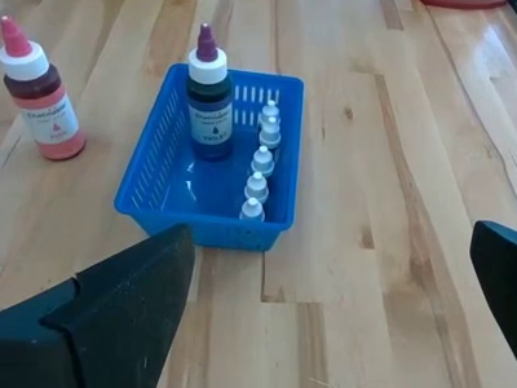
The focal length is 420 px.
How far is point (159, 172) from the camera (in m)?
0.322
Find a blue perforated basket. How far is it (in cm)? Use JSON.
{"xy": [179, 189], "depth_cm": 34.2}
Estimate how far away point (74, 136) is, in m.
0.342
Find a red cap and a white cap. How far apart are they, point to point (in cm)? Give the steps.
Red cap: at (17, 45), depth ≈ 27.7 cm
White cap: at (256, 190), depth ≈ 29.8 cm
Offset across the image ≈ 18.4 cm
Depth offset = 29.8 - 27.7 = 2.1 cm
Straight-line distance = sqrt(offset across the image^2 + depth offset^2) = sqrt(18.4^2 + 2.1^2) = 18.5 cm
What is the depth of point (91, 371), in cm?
6.4
